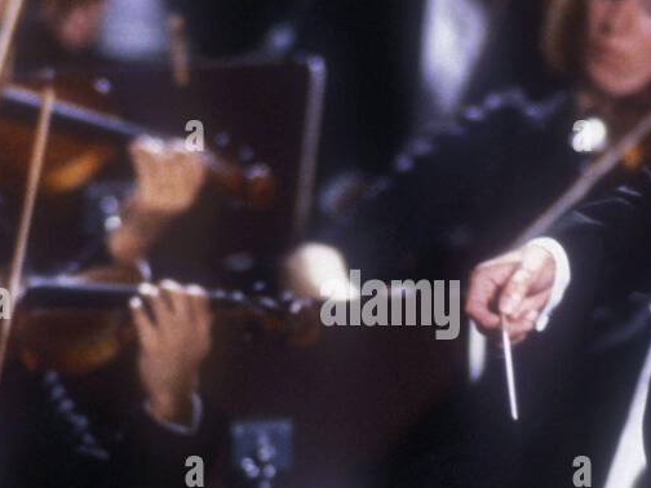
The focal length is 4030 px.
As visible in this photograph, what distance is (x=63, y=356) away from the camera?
6.18 metres

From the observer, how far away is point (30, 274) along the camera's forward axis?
20.6ft

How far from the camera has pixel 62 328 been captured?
6182 mm

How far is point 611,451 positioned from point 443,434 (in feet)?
0.92

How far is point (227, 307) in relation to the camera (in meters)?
6.19

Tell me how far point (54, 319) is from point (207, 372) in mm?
250

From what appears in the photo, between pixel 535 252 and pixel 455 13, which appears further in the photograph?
pixel 455 13

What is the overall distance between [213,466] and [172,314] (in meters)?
0.26

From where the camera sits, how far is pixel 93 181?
6.46 meters

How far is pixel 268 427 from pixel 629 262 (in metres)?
0.65

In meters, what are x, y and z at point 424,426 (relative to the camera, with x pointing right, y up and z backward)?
(0.15, -0.28, -6.17)

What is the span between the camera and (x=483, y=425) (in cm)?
619

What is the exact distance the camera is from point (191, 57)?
6712 mm

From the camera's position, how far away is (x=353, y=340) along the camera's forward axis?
610 centimetres

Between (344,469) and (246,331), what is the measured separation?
264 mm

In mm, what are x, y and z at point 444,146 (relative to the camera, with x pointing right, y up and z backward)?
(194, 159, -6560)

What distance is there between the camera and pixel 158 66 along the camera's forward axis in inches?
262

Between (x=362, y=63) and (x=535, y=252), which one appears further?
(x=362, y=63)

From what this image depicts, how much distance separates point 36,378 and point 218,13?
95 cm

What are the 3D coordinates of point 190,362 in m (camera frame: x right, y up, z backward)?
(-0.21, -0.18, -6.17)
